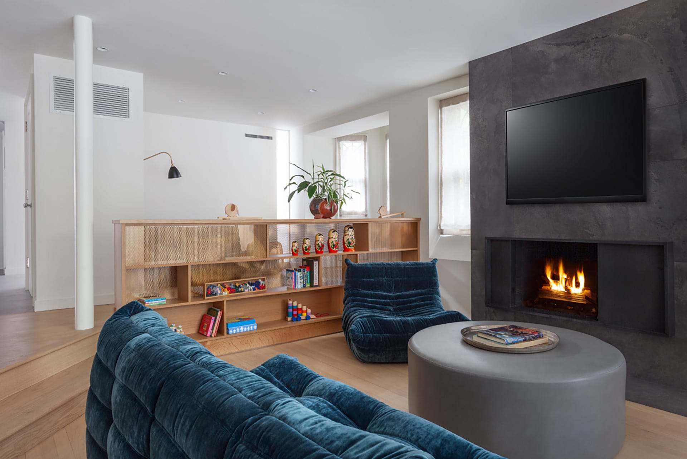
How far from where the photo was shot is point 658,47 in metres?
3.10

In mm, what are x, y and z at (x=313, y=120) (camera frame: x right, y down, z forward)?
(-454, -1677, 6805)

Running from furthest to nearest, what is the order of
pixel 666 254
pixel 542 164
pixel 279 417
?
pixel 542 164
pixel 666 254
pixel 279 417

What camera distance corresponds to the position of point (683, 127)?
2975 mm

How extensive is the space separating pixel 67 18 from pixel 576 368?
408cm

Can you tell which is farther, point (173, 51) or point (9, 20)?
point (173, 51)

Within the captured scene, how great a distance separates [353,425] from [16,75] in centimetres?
555

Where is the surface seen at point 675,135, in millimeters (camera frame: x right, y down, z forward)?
(2266, -640, 3021)

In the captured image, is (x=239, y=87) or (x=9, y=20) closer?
(x=9, y=20)

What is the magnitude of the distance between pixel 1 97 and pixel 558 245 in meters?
6.51

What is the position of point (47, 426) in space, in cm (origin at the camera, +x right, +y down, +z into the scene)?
(-159, 106, 238)

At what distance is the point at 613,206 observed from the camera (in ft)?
11.0

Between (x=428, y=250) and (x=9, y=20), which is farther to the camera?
(x=428, y=250)

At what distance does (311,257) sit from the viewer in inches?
176

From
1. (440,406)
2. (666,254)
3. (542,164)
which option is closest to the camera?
(440,406)

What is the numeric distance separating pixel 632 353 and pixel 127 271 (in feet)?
12.7

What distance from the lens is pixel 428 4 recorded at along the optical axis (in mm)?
3189

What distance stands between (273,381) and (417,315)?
9.39ft

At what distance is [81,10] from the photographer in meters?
3.22

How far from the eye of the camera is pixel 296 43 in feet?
12.7

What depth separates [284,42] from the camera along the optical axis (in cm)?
383

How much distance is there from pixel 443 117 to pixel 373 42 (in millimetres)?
1539

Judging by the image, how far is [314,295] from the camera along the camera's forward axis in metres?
4.64
